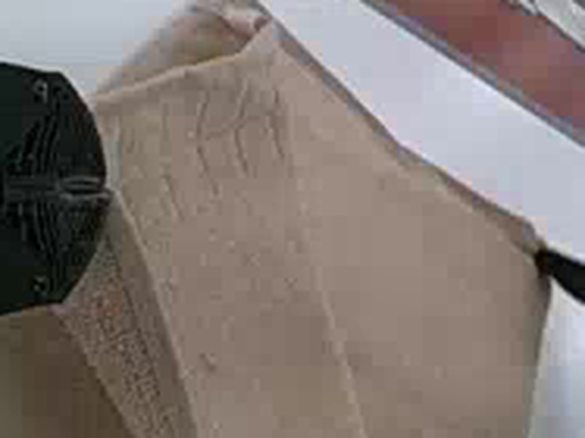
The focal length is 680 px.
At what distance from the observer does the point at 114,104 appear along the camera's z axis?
0.340 metres

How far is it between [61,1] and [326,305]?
0.216 m

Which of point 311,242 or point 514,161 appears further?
point 514,161

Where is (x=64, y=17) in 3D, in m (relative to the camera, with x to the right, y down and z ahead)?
(-0.118, -0.105, 0.356)

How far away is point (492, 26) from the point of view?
3197 mm

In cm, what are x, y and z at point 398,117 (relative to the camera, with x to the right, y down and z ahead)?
(8.4, -8.0, 52.4)

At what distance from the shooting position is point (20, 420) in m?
0.252

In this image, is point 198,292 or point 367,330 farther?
point 367,330

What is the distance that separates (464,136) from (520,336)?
0.607 ft

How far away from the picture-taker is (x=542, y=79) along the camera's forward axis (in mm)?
3285

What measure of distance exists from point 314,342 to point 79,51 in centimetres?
19.4

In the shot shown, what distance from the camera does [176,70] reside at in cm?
37.8

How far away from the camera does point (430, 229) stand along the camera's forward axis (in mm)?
472

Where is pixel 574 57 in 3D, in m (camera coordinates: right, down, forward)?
(1.611, -0.921, 3.732)

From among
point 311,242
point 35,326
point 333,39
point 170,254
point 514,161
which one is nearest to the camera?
point 35,326

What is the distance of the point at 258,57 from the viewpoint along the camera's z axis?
0.415m

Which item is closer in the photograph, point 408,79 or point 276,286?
point 276,286

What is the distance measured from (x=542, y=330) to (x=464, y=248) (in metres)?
0.095

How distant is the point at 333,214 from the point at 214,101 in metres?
0.100

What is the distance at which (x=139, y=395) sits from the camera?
0.283 m

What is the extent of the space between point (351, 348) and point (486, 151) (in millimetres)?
289

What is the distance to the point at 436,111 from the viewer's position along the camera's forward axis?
22.47 inches

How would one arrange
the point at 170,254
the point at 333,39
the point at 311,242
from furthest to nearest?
the point at 333,39, the point at 311,242, the point at 170,254
